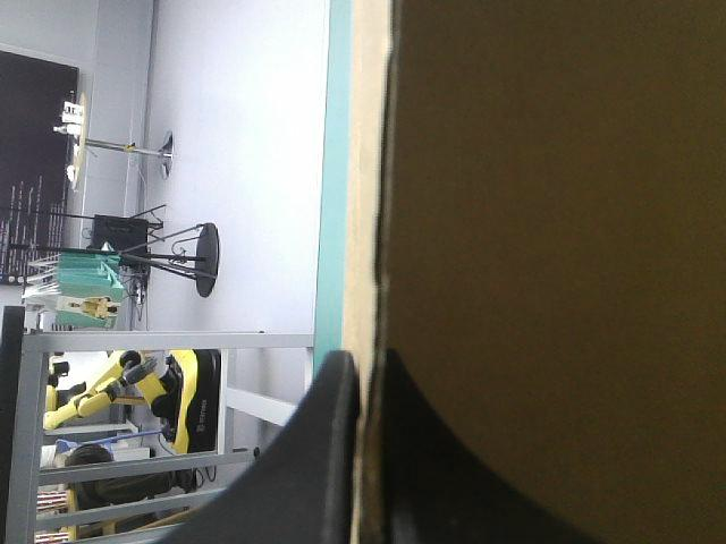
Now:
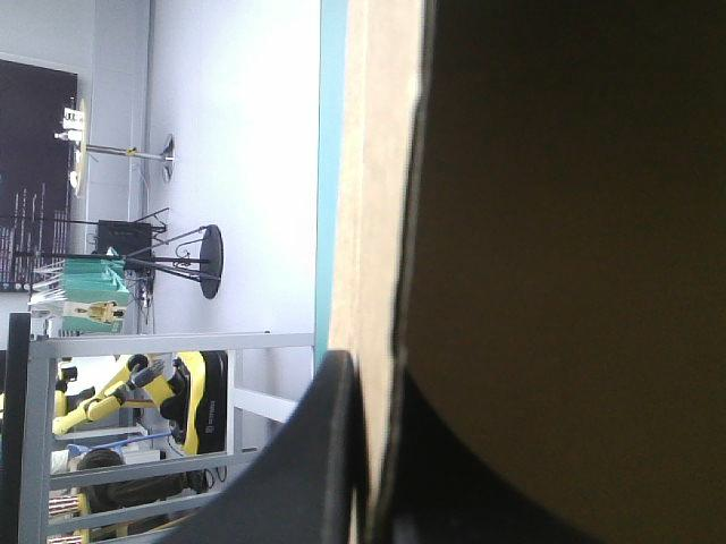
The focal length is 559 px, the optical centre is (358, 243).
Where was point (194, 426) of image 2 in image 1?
[185, 425]
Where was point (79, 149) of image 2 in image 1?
[78, 143]
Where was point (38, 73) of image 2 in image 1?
[38, 65]
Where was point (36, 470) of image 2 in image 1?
[26, 466]
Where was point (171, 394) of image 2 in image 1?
[163, 392]
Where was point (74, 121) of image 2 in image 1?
[73, 115]
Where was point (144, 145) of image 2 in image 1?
[143, 141]
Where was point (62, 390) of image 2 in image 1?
[53, 385]
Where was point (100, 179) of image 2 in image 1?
[98, 174]
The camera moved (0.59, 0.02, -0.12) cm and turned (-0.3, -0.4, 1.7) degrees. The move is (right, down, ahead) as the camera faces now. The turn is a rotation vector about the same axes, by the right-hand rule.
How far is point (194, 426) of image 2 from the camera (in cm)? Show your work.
Same point in image 1: (185, 425)
Lens distortion: small
With the camera's turn undone = (185, 425) rotated by (0.3, 0.4, -1.7) degrees = (195, 426)
Parallax in x = 195 − 194 = 1 px, too small to triangulate
Estimated depth ≈ 324.3 cm
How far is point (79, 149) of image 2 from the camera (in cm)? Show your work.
Same point in image 1: (78, 143)
Lens distortion: small
With the camera's turn undone = (78, 143) rotated by (0.3, 0.4, -1.7) degrees = (80, 149)
Parallax in x = 80 − 79 = 1 px, too small to triangulate
Estimated depth ≈ 511.5 cm
